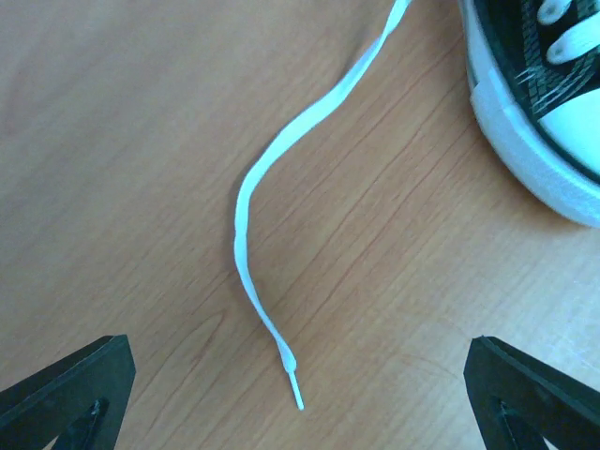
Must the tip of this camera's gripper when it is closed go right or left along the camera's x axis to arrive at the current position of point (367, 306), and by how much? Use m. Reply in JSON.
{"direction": "right", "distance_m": 0.034}

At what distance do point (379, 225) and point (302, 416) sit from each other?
0.329ft

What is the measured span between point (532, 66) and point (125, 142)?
0.671 ft

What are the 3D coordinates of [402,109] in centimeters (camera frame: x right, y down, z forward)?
(5.7, -6.3, 19.5)

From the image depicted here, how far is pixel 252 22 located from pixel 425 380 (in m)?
0.21

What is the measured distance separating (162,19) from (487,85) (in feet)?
0.60

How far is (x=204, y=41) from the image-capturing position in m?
0.21

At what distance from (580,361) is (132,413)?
8.54 inches

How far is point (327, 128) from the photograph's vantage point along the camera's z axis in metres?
0.20

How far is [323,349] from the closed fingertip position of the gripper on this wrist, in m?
0.09

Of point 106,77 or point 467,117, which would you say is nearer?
point 467,117

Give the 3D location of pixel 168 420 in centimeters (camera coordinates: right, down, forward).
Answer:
(-6.3, 9.6, 18.0)

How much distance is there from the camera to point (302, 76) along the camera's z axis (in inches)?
7.95

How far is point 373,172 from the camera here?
0.19 m

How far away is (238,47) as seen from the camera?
208 mm

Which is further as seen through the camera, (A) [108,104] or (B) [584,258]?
(A) [108,104]

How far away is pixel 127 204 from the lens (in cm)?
19.9

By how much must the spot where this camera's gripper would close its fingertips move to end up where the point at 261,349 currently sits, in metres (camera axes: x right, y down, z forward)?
(-0.018, 0.026, 0.086)

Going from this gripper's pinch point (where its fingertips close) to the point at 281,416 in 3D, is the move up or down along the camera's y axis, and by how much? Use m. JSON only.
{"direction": "down", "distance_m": 0.057}

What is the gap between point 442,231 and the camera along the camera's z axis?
0.601 ft

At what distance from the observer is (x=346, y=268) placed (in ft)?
0.60

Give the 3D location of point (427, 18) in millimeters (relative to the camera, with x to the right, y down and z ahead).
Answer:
(72, -116, 201)

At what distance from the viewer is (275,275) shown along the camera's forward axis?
0.19m

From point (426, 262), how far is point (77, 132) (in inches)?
8.05

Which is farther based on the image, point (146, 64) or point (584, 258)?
point (146, 64)
